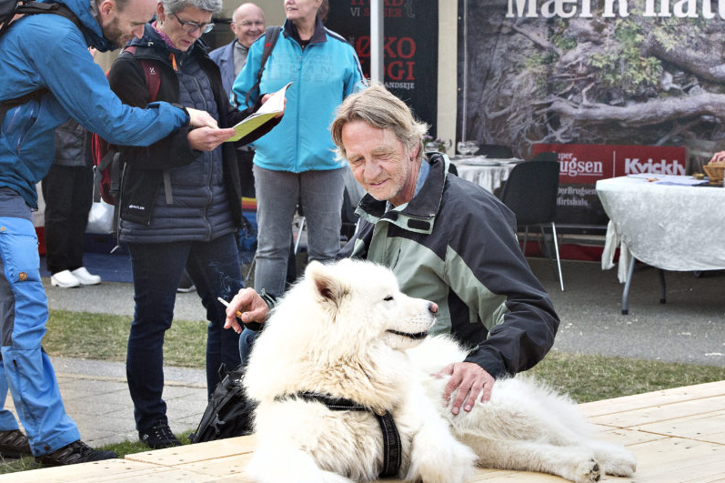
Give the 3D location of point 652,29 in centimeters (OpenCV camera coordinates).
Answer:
(286, -209, 1081)

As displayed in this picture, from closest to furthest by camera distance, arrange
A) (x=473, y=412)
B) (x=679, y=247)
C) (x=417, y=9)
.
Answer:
(x=473, y=412) → (x=679, y=247) → (x=417, y=9)

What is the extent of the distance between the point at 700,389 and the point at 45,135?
2.99m

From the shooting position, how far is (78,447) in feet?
15.4

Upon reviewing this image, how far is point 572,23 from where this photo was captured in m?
11.0

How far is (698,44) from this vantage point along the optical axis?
10673mm

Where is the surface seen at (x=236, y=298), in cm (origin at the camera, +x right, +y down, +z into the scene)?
(-42, 19, 366)

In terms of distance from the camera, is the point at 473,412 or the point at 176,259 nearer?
the point at 473,412

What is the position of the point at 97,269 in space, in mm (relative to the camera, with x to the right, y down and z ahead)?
(-2699, 288, 11270)

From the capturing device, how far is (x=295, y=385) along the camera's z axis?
303 centimetres

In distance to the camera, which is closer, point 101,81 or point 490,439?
point 490,439

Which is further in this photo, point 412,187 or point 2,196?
point 2,196

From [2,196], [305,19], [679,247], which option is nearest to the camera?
[2,196]

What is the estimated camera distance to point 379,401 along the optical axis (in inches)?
118

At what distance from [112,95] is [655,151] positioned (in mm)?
7315

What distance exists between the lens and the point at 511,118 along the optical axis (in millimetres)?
11345

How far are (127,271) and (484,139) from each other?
3882mm

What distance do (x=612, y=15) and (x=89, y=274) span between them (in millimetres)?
5733

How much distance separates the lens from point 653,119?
1094cm

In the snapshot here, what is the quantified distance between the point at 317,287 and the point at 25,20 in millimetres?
2339

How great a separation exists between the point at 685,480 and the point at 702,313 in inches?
242

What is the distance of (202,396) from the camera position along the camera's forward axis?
6.30 metres

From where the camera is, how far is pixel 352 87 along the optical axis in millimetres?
7576
